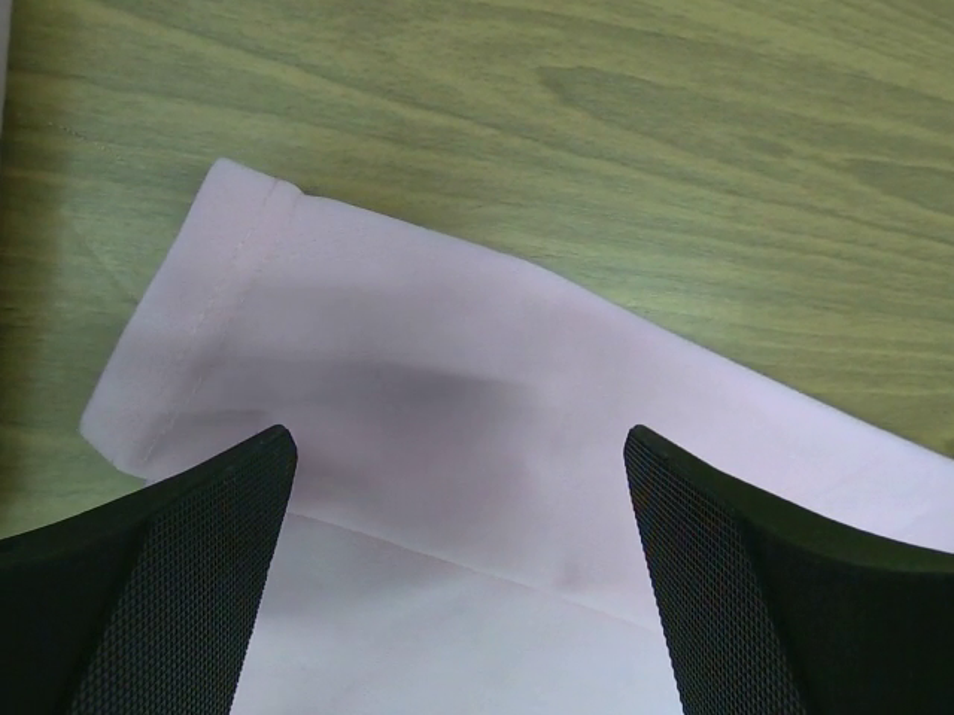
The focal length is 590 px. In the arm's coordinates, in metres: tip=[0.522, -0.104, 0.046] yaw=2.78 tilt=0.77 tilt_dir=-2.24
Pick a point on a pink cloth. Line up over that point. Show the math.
Pink cloth: at (458, 393)
Where the gripper would land: (435, 415)
Gap right in the picture ~ 0.007 m
Gap up in the picture ~ 0.006 m
Picture right, in the arm's axes = (cos(yaw), sin(yaw)) = (cos(2.78), sin(2.78)) = (-0.935, 0.354)
Picture up, in the arm's axes = (-sin(yaw), cos(yaw)) = (-0.354, -0.935)
Move = gap right * picture right + gap up * picture up = 0.007 * (-0.935, 0.354) + 0.006 * (-0.354, -0.935) = (-0.009, -0.003) m
New position = tip + move = (0.522, -0.104) + (-0.009, -0.003) = (0.513, -0.107) m
Distance to move = sqrt((-0.009)**2 + (-0.003)**2) = 0.009 m
Already lined up (within 0.02 m)? 0.009 < 0.02, so yes
